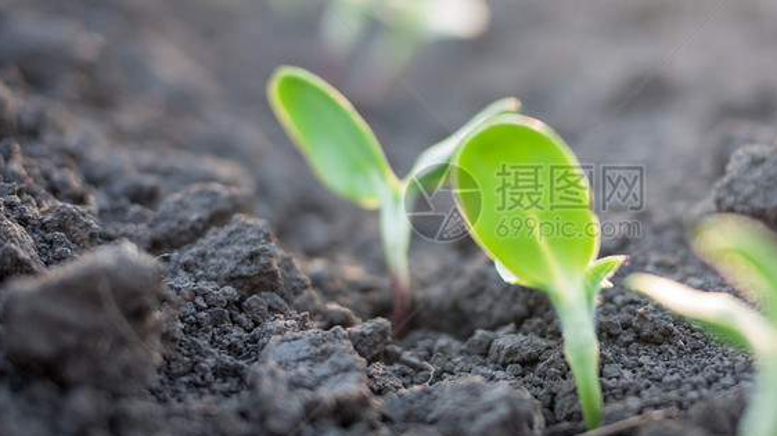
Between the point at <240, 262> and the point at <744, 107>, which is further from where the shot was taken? the point at <744, 107>
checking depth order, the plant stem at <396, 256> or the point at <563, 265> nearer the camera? the point at <563, 265>
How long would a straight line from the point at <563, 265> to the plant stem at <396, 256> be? 1.4 inches
